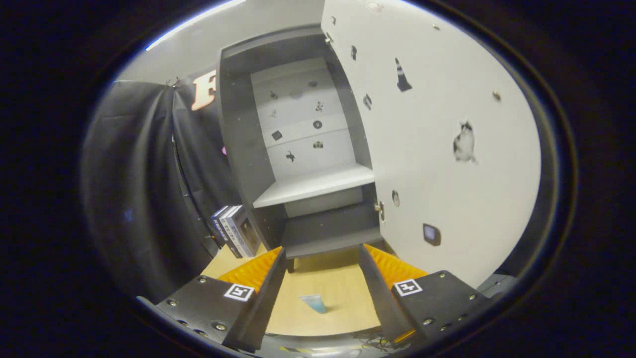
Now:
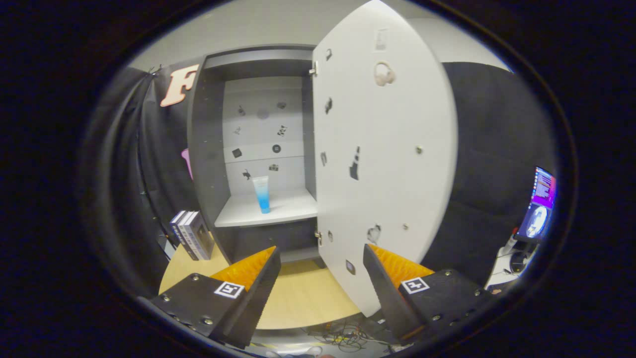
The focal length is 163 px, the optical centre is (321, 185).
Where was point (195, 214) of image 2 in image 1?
[239, 207]
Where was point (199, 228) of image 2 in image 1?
[243, 222]
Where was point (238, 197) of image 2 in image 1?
[283, 180]
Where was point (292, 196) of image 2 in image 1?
[342, 170]
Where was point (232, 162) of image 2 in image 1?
[273, 146]
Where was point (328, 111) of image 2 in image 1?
[355, 56]
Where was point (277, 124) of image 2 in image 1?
[312, 101]
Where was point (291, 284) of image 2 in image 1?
[347, 275]
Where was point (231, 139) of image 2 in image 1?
[268, 123]
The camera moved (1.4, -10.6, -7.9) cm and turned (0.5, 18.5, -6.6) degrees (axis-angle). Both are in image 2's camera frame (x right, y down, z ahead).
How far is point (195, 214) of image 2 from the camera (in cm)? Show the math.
Same point in image 1: (239, 207)
Lens distortion: too large to triangulate
Depth: about 62.8 cm
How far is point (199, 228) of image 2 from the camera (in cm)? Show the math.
Same point in image 1: (243, 222)
Lens distortion: too large to triangulate
Depth: about 60.9 cm
